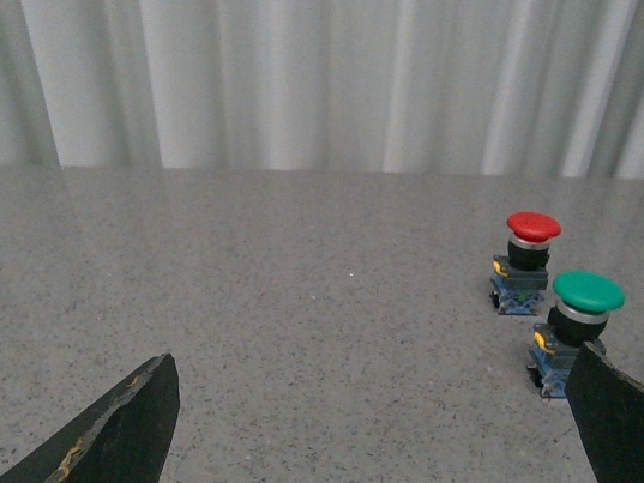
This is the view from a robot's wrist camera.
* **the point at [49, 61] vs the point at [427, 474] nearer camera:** The point at [427, 474].
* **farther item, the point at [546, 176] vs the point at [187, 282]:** The point at [546, 176].
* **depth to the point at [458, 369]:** 0.32 metres.
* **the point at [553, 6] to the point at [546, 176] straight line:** 0.22 metres.
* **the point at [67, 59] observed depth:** 0.62 metres.
